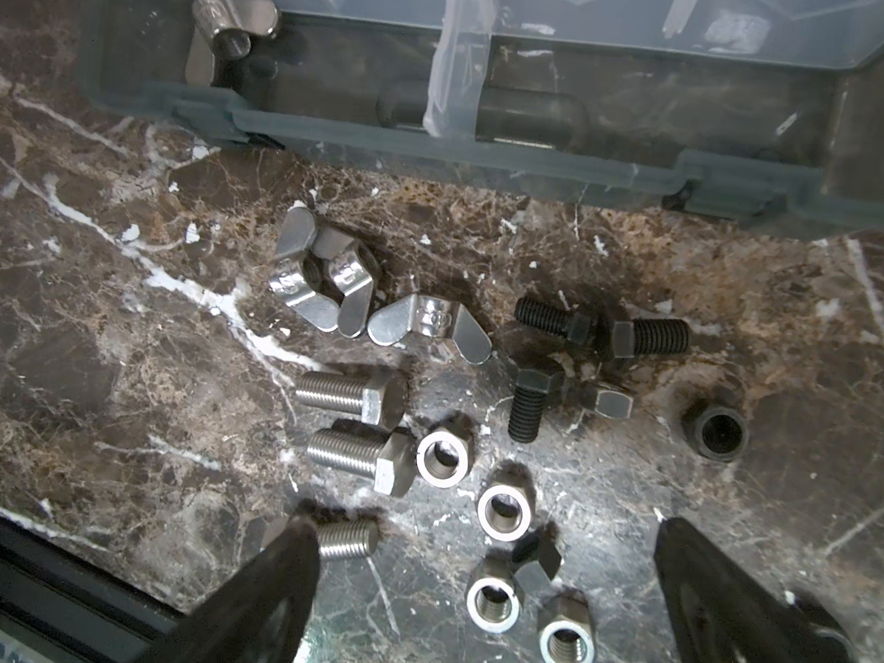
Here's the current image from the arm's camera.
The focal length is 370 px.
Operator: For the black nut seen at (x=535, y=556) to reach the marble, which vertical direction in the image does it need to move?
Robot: up
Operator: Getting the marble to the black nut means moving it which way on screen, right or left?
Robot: right
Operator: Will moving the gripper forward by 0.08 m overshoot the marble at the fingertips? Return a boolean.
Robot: false
